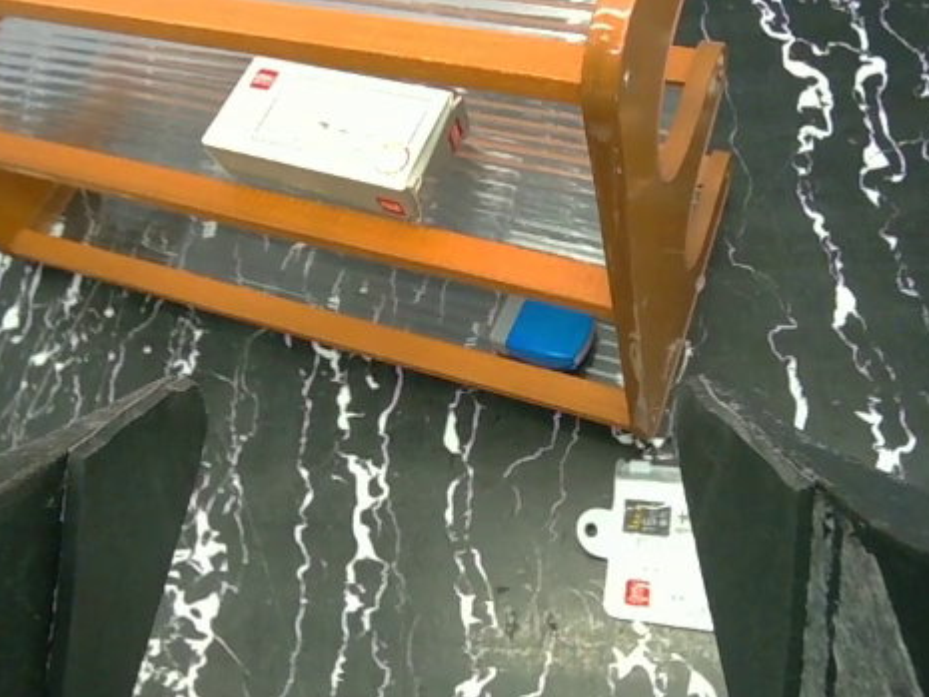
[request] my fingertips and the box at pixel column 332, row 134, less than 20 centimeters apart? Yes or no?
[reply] No
